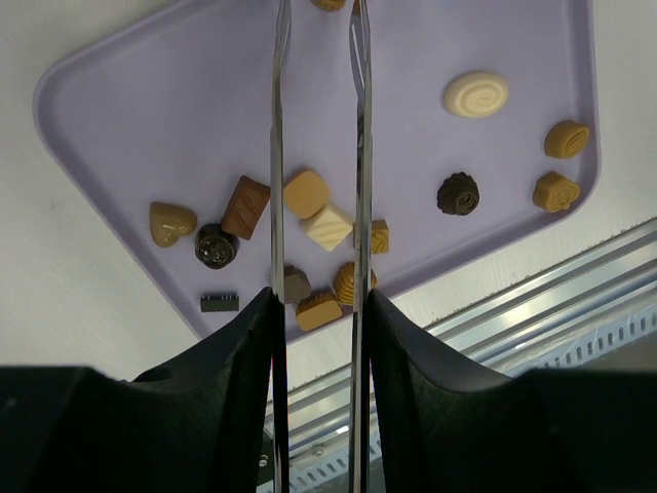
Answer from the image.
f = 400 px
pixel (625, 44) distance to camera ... 25.3cm.
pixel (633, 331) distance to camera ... 38.2cm.
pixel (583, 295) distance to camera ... 35.1cm.
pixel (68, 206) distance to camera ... 24.3cm.
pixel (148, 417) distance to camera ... 4.4cm.
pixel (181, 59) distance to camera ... 21.5cm.
